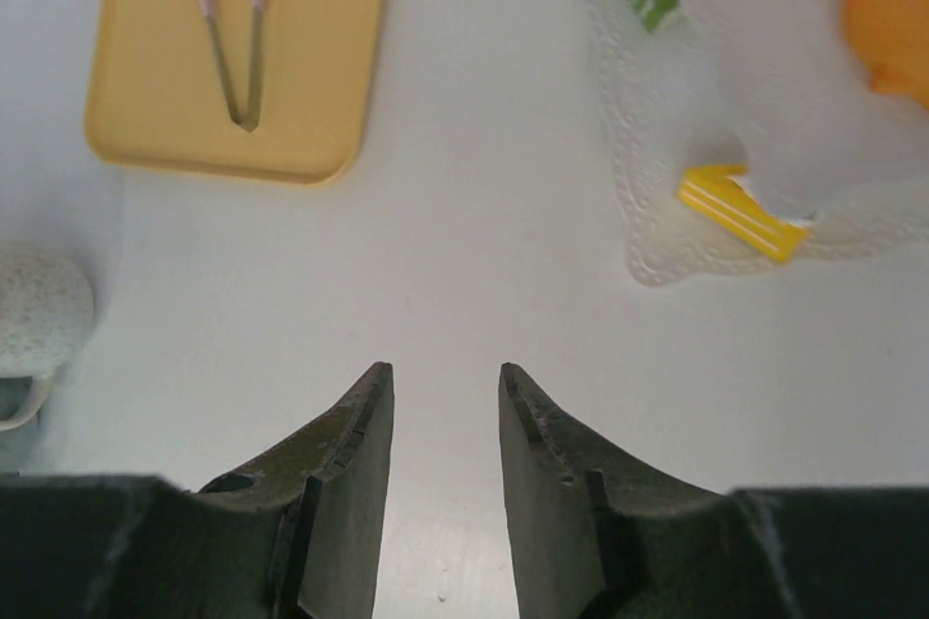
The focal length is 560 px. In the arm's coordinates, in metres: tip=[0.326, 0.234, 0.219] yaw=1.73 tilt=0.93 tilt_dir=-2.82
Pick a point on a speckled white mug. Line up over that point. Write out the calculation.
Speckled white mug: pixel (43, 329)
Spot straight below the gripper: (515, 342)
Offset right in the picture ≈ -0.307 m
Offset up in the picture ≈ 0.007 m
Picture right, in the arm's axes = (cos(yaw), sin(yaw)) = (cos(1.73), sin(1.73)) = (-0.159, 0.987)
Picture up, in the arm's axes = (-sin(yaw), cos(yaw)) = (-0.987, -0.159)
Move = offset right × picture right + offset up × picture up = -0.307 × (-0.159, 0.987) + 0.007 × (-0.987, -0.159) = (0.042, -0.304) m
New position = tip + move = (0.326, 0.234) + (0.042, -0.304) = (0.368, -0.070) m
Distance to move = √(0.042² + (-0.304)²) = 0.307 m
Already lined up (within 0.02 m)? 0.307 ≥ 0.02, so no
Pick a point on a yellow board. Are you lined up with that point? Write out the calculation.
Yellow board: pixel (160, 125)
Spot straight below the gripper: (515, 342)
Offset right in the picture ≈ -0.265 m
Offset up in the picture ≈ 0.159 m
Picture right, in the arm's axes = (cos(yaw), sin(yaw)) = (cos(1.73), sin(1.73)) = (-0.159, 0.987)
Picture up, in the arm's axes = (-sin(yaw), cos(yaw)) = (-0.987, -0.159)
Move = offset right × picture right + offset up × picture up = -0.265 × (-0.159, 0.987) + 0.159 × (-0.987, -0.159) = (-0.115, -0.287) m
New position = tip + move = (0.326, 0.234) + (-0.115, -0.287) = (0.211, -0.053) m
Distance to move = √((-0.115)² + (-0.287)²) = 0.309 m
Lined up (within 0.02 m)? 0.309 ≥ 0.02, so no
